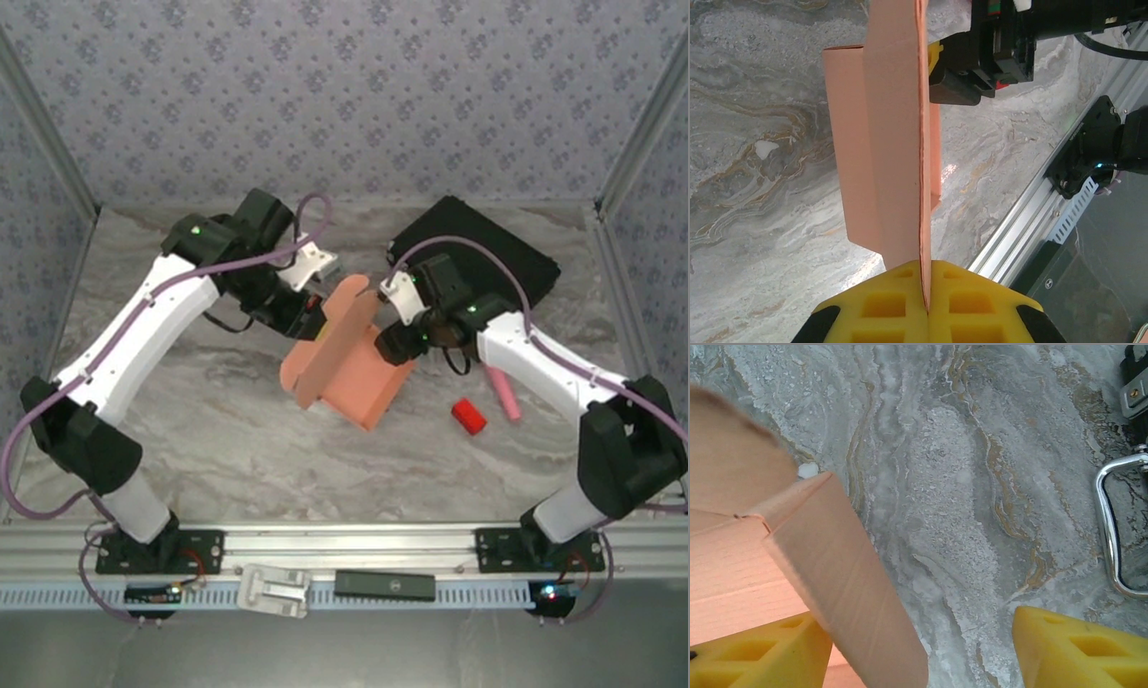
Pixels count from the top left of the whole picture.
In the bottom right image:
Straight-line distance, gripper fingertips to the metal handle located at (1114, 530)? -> Around 18.3 centimetres
